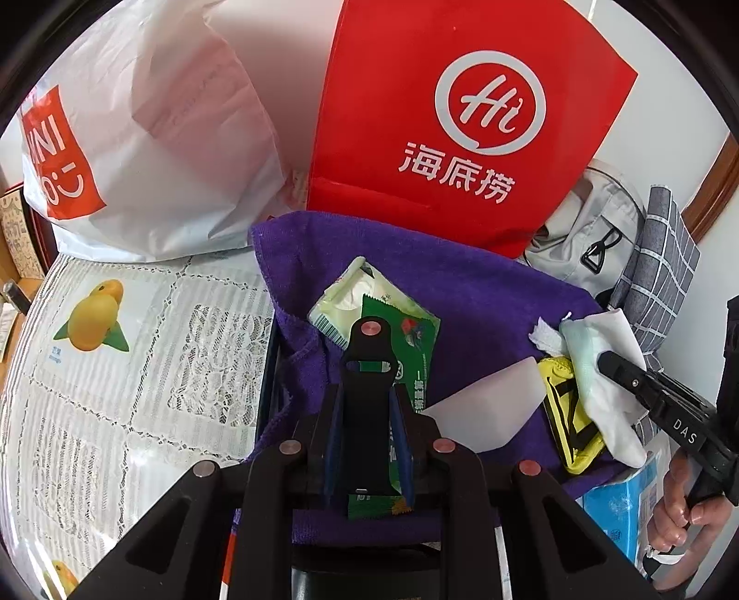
Estimate how far from the lens the red paper bag at (439, 115) is. Give it in inches. Just the number.
6.0
Tell me whether point (395, 123) is closer to the camera than the purple towel at (485, 295).
Yes.
I'm trying to figure out how much farther back point (244, 240) is than point (416, 453). Any idea in inches? Just the number.
4.9
Need depth of the green sachet at (416, 337) from the camera. Give it in inches. Just the number.
6.8
Are the camera and the white plastic bag at (162, 138) separated by more than 2 in?
Yes.
Give the depth of the pale green tissue pack at (347, 295) relative to the camera. Give it in inches. Just the number.
6.8
what is distance between the pale green tissue pack at (347, 295) and the green sachet at (416, 337)
Give it in inches. Just the number.
1.9
